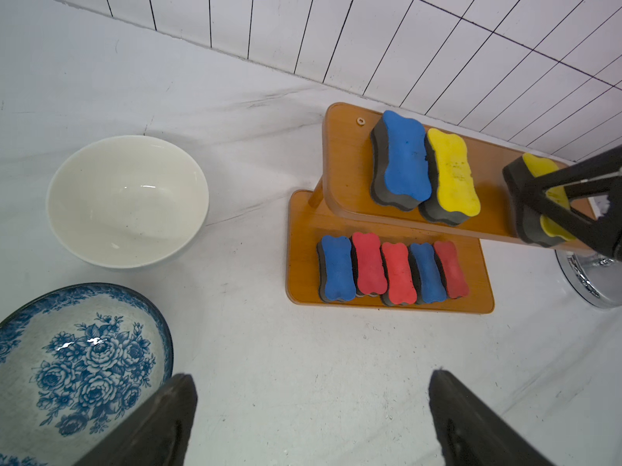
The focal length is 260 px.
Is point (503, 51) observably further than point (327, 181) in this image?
Yes

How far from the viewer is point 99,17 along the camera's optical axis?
0.343 metres

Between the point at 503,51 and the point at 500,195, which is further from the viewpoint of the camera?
the point at 503,51

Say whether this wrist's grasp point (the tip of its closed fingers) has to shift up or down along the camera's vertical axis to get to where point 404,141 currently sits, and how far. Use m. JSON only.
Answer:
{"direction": "up", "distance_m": 0.113}

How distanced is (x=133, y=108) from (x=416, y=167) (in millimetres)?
330

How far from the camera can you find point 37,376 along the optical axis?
191mm

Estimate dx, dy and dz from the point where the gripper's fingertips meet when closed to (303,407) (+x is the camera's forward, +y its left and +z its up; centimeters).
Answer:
(16.2, 0.5, -11.0)

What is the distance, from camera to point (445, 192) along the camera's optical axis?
18.6 centimetres

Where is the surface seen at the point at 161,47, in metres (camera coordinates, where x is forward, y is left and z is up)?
(0.356, 0.206, 0.239)

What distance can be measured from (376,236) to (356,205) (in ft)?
0.474

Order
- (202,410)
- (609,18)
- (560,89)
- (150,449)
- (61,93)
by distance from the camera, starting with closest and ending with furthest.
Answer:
1. (150,449)
2. (202,410)
3. (61,93)
4. (609,18)
5. (560,89)

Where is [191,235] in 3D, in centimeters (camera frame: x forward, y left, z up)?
(22.1, 10.2, -0.2)

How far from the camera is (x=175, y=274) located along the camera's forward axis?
0.862ft

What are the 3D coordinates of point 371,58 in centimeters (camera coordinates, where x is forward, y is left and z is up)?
(41.8, -9.6, 26.0)

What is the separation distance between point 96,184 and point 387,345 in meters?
0.338

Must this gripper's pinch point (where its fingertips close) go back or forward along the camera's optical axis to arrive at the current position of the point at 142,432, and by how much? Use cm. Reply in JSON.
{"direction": "back", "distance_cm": 2.7}

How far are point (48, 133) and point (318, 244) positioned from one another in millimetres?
311

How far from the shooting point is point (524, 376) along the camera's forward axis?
1.151 ft

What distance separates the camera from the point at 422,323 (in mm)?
331

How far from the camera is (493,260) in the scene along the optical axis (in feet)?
1.334

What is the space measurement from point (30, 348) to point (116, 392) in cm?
6.7

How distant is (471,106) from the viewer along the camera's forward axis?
499 millimetres

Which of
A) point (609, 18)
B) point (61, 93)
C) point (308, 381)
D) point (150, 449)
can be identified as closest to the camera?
point (150, 449)

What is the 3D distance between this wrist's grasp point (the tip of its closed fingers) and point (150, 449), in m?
0.049

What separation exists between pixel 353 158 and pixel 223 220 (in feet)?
0.553

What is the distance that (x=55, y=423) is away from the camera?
7.38 inches
